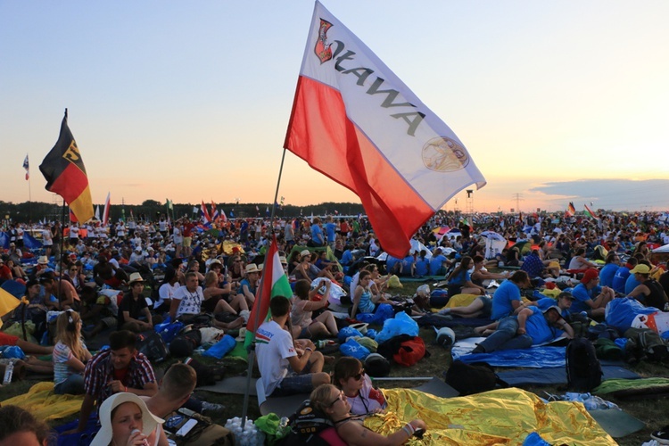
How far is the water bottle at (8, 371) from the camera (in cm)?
634.0
